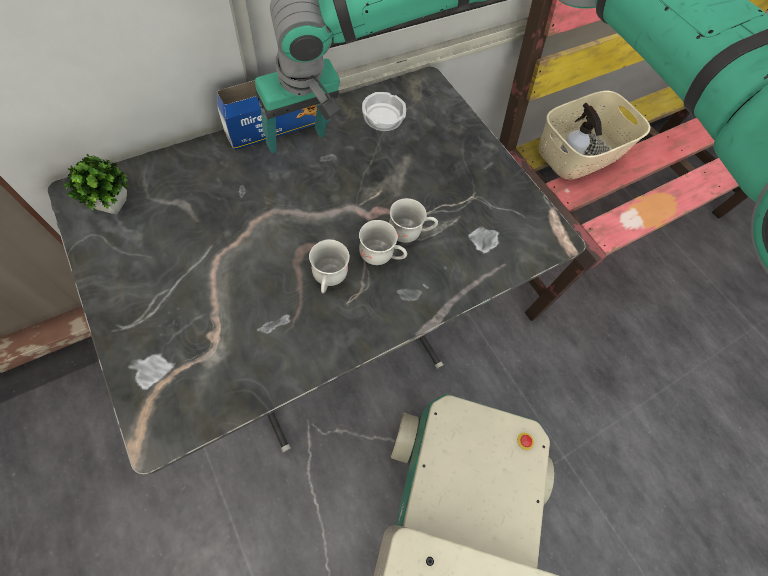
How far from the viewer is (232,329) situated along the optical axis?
76.6 cm

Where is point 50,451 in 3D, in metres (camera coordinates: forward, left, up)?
(1.334, 0.995, -0.488)

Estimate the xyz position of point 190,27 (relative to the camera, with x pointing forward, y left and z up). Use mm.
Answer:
(764, 330, 445)

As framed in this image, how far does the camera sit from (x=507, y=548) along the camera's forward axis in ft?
3.73

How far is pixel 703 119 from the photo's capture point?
1.452ft

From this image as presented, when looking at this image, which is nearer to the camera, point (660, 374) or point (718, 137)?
point (718, 137)

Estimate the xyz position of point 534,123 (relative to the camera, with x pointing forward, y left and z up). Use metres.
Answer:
(1.630, -0.549, 0.600)

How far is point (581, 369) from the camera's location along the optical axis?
1.61 m

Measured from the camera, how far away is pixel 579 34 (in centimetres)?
132.7

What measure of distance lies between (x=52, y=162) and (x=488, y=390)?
1345mm

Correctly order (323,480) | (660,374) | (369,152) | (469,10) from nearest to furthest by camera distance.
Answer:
(369,152) → (469,10) → (323,480) → (660,374)

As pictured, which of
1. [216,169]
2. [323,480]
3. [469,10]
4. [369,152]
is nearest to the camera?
[216,169]

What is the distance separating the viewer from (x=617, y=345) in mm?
1667

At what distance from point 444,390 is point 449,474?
36.1 cm

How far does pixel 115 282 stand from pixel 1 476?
3.233ft

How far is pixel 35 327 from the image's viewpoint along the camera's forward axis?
4.703ft

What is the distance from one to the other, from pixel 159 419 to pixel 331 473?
2.633ft

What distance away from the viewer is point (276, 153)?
37.36 inches

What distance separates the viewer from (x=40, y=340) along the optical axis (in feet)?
4.65

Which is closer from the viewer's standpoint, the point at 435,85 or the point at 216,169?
the point at 216,169

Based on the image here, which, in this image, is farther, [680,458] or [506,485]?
[680,458]

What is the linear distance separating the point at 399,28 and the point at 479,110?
45.6cm
